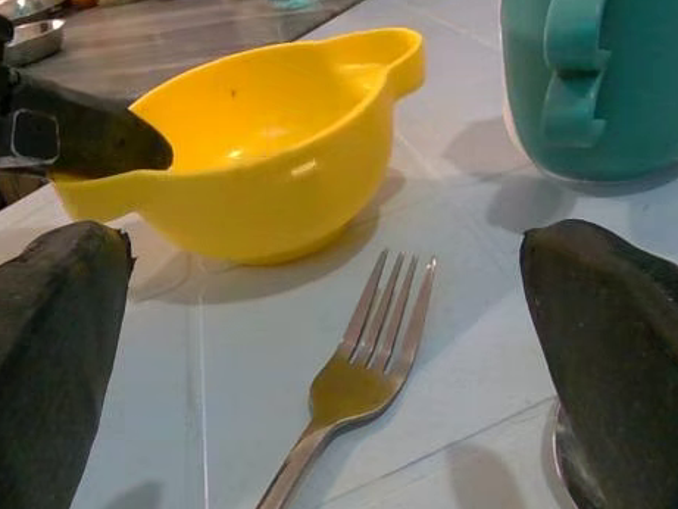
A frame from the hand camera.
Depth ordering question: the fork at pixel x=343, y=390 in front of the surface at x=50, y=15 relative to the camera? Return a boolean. True
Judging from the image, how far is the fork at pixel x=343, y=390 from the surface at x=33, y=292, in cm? About 10.8cm, straight-line.
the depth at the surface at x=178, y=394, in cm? 17.9cm or so.
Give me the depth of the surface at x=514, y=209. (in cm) 23.3cm from the camera.
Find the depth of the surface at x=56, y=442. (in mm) Close to 70mm.
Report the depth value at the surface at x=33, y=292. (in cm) Depth: 6.8cm.
